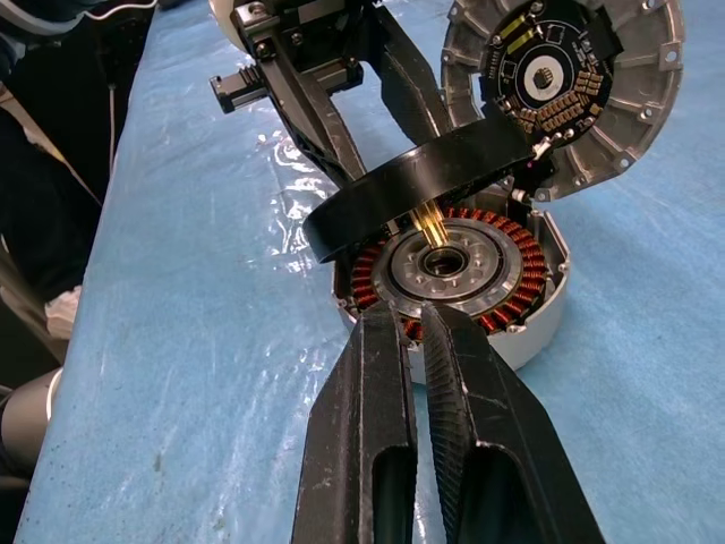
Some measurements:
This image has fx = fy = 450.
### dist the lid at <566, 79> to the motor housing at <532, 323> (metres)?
0.086 metres

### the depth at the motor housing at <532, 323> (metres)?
0.146 metres

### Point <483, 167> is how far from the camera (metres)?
0.128 metres

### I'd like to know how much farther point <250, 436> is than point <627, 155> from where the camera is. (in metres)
0.036 metres

